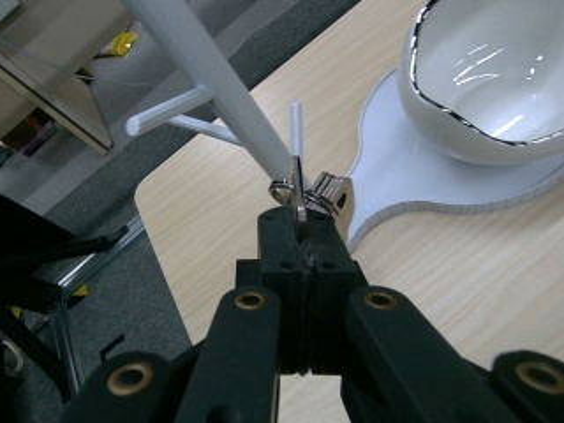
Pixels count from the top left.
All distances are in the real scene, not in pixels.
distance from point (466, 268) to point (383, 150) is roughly 0.118 meters
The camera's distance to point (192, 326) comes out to 0.352 meters.
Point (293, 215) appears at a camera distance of 0.117 meters.
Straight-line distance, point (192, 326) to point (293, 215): 0.273 meters.
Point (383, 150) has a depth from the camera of 0.338 meters.
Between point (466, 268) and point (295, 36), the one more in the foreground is point (466, 268).
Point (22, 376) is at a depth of 1.290 meters.
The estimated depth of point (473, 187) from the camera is 0.295 meters.
